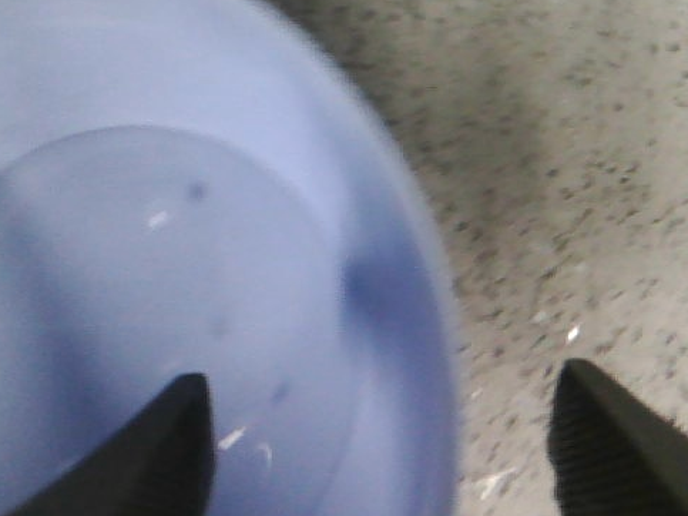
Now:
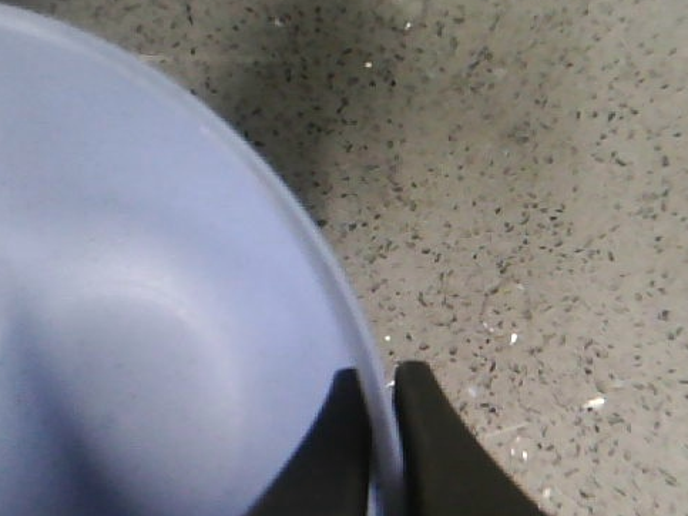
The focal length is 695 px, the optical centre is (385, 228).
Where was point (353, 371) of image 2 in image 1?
on the gripper
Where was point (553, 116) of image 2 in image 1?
[622, 53]
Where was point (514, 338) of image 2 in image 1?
[575, 331]
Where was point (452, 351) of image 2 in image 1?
[497, 350]
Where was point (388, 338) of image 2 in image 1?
hidden
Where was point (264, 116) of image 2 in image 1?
hidden
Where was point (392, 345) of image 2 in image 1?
hidden
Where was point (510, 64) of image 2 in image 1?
out of view
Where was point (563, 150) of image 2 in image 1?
[636, 96]
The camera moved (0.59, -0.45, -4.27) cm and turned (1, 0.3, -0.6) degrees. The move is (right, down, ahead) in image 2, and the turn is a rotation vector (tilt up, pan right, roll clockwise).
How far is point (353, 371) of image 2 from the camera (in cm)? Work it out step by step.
In image 1: it moves with the camera, so can't triangulate
Depth ≈ 11.0 cm
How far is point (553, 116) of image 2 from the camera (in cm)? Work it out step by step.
In image 1: (622, 53)
Lens distortion: small
Without the rotation = (622, 53) rotated by (-1, -0.3, 0.6) degrees = (619, 69)
Parallax in x = 619 − 553 = 66 px
Pixels from centre = 619 − 385 = 234 px
Depth = (focal length × move right − pixels from centre × move ahead) / parallax = (695 × 0.59 − 234 × (-4.27)) / 66 = (410.05 − (-999.18)) / 66 = 1409.23 / 66 = 21.4 cm
